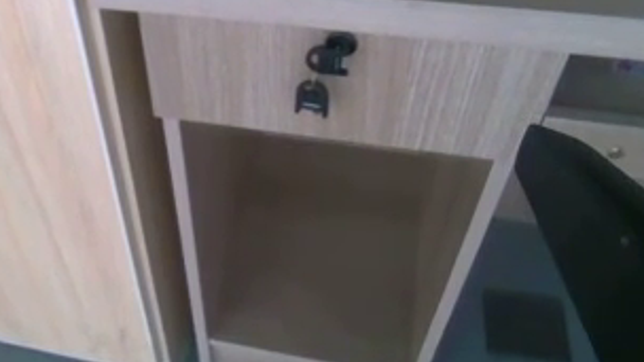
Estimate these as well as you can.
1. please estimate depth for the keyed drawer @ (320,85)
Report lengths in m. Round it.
0.49 metres.
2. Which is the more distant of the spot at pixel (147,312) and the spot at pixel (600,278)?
The spot at pixel (147,312).
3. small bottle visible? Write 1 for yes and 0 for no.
0
